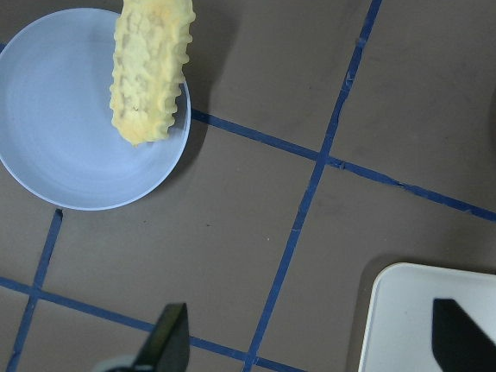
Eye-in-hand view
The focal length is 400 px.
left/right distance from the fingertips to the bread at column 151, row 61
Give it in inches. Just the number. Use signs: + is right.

-4.9

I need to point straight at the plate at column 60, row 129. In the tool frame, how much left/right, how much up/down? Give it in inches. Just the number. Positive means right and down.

(-9.5, -2.6)

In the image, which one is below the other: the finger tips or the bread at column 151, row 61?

the finger tips

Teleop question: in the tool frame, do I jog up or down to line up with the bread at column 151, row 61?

up

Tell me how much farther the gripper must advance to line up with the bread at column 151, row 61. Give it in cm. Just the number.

21.1

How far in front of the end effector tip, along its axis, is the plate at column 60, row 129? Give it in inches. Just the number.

10.6

